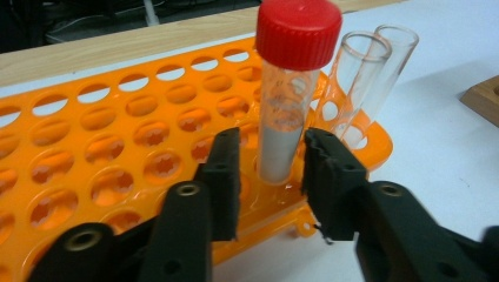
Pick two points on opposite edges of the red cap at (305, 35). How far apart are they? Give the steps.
Physical size ≈ 1.9 cm
Opposite edges: (257, 35), (337, 35)
Apparent size = 337 − 257 = 80 px
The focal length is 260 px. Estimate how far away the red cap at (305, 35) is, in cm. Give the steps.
Distance = focal length × physical size ÷ apparent size = 260 × 1.9 ÷ 80 = 6.2 cm
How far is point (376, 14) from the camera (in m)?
0.318
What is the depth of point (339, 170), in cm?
7.0
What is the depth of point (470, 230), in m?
0.150
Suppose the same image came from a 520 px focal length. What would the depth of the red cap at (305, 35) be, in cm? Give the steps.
Distance = focal length × physical size ÷ apparent size = 520 × 1.9 ÷ 80 = 12.3 cm
